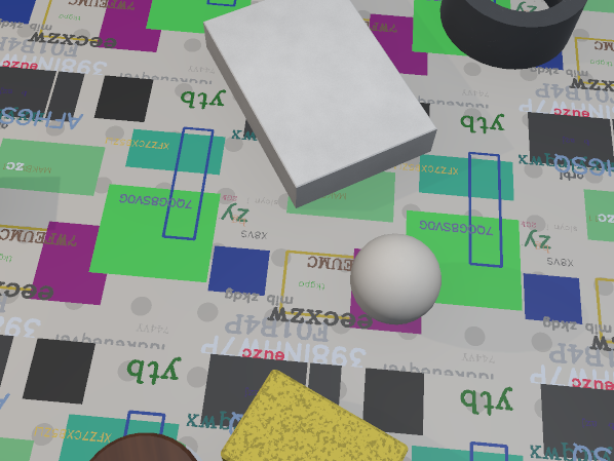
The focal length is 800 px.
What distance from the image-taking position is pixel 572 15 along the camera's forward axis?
0.577 meters

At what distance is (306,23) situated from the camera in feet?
1.939

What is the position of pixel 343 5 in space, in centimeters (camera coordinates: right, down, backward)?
(2.7, -16.9, -59.9)

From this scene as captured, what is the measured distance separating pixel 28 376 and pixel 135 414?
0.072 m

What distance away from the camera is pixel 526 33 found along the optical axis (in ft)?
1.893

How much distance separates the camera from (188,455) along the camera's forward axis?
0.368m

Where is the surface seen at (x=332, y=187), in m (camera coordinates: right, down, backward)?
(0.017, -0.030, -0.552)

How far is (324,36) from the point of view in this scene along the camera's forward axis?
58.6 centimetres

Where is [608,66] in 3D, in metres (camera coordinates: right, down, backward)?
(0.233, -0.127, -0.617)

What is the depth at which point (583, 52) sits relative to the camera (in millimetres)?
623

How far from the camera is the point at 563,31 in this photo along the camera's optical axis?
588mm

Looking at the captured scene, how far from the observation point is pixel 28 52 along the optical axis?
0.611m

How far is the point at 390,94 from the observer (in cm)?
56.3
